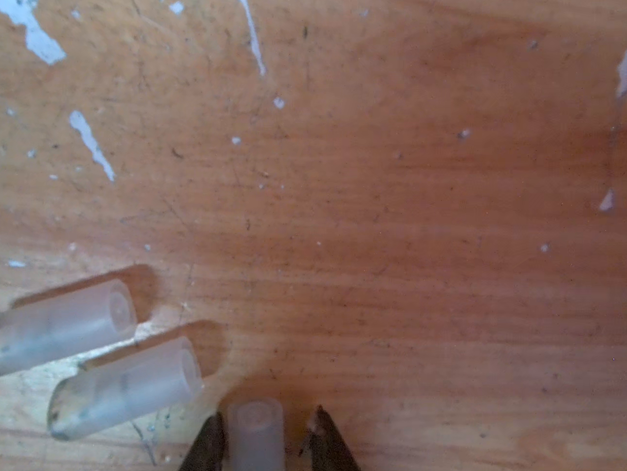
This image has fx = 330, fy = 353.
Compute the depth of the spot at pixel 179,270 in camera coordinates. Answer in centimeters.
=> That's 8.8 cm.
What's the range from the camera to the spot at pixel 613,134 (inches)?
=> Depth: 4.2 in.
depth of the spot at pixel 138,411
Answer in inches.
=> 3.1 in or so.
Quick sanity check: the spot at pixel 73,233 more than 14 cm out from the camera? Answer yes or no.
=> no
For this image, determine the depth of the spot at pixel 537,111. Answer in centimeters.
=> The depth is 10.2 cm.
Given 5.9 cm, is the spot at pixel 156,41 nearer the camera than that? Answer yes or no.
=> no
